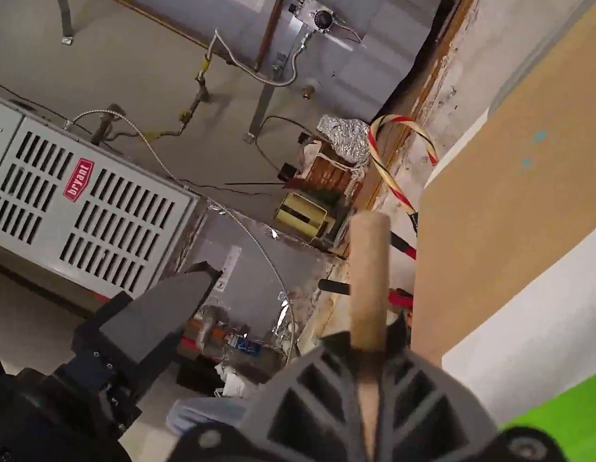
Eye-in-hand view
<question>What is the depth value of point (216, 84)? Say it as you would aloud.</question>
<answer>Two hundred two centimetres</answer>
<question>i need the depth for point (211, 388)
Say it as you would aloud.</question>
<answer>One hundred sixty-three centimetres</answer>
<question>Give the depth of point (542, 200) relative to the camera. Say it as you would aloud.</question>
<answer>Twenty-seven centimetres</answer>
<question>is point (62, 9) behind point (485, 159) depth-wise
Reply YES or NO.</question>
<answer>YES</answer>
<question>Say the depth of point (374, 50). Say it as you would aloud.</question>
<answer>One hundred forty-two centimetres</answer>
